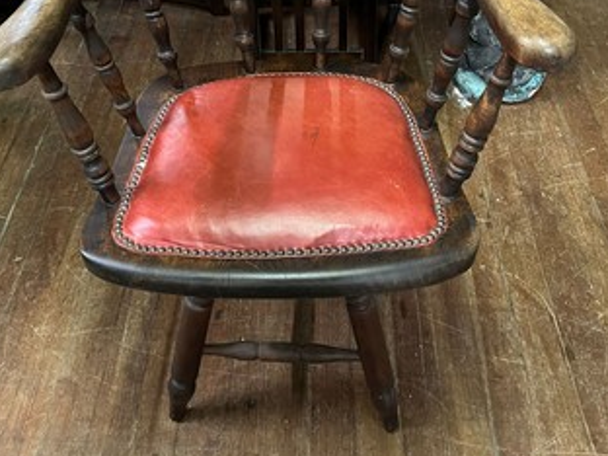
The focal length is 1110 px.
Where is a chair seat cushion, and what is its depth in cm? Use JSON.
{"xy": [281, 172], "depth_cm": 126.3}
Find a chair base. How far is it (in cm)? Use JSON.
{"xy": [283, 353], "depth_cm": 146.6}
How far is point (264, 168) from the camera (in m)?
1.270
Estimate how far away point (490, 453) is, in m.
1.481
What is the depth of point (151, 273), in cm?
119.8
